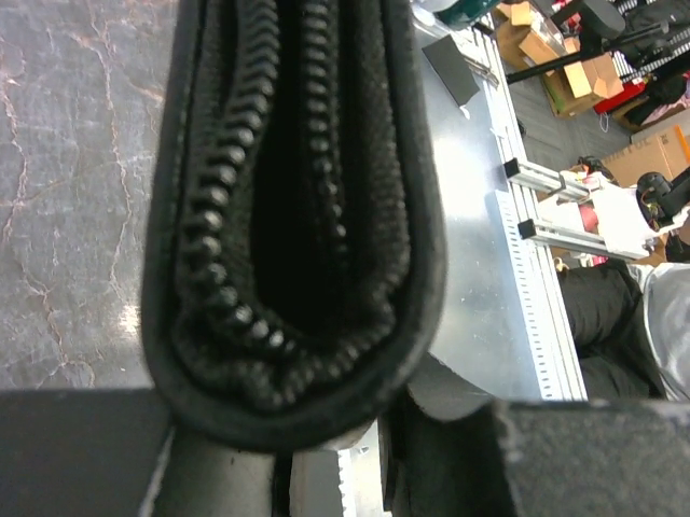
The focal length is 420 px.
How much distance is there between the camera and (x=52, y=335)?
295 mm

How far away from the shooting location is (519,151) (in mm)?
784

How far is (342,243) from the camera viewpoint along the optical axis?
0.07 meters

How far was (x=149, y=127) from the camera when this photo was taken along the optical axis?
0.38 meters

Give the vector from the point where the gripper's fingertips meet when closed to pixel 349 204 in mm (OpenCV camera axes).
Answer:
(1, -28, -75)

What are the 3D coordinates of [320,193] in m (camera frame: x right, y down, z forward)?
(-0.005, -0.012, 0.073)

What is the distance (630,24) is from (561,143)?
76.0 centimetres

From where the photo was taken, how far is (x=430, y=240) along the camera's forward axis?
69 millimetres

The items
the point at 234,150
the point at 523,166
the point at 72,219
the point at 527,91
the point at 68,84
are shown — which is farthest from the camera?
the point at 527,91

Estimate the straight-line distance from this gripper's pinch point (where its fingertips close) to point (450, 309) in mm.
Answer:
415

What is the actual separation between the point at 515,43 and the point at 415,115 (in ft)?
10.40

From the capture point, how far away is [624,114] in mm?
3606

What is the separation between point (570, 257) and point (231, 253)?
996 mm

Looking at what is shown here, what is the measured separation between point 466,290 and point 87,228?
44.2 cm

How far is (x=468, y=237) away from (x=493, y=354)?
6.62 inches

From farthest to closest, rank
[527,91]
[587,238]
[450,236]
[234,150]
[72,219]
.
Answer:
1. [527,91]
2. [587,238]
3. [450,236]
4. [72,219]
5. [234,150]

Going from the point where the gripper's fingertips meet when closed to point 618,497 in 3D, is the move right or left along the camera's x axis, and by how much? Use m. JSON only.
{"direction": "right", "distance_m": 0.020}

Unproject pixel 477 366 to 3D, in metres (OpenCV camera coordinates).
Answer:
(0.161, 0.137, 0.541)

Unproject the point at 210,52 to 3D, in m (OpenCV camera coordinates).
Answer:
(-0.025, -0.037, 0.074)

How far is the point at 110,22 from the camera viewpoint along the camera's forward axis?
1.284 feet

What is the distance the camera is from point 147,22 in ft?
1.36

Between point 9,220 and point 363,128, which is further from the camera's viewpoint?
point 9,220

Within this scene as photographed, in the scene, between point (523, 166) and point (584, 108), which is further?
point (584, 108)

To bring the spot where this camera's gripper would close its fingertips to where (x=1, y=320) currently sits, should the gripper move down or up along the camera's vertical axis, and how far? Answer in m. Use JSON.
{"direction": "down", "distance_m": 0.022}

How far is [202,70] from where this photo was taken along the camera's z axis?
0.07 meters

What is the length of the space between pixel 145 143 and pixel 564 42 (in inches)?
131.90

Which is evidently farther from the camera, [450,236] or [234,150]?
[450,236]
